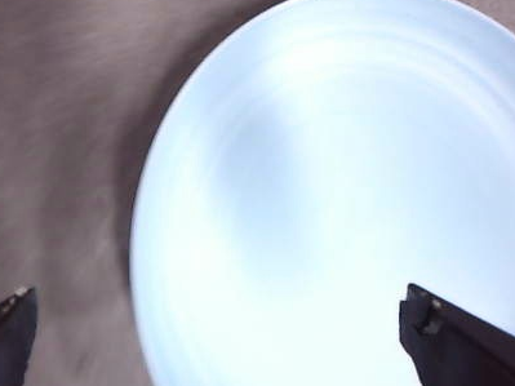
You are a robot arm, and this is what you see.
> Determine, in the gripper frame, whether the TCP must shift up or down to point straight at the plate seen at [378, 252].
Down.
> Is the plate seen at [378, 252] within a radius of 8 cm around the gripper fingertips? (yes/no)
No.
